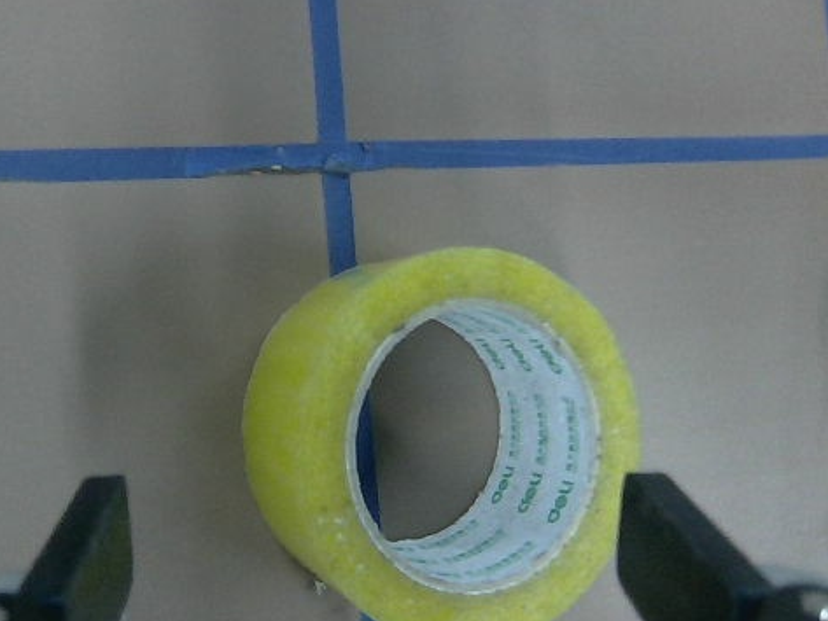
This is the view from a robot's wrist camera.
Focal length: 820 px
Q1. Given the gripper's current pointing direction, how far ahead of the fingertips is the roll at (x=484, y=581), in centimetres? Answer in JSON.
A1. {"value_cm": 6.3}

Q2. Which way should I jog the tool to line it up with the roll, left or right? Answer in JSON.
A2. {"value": "right"}

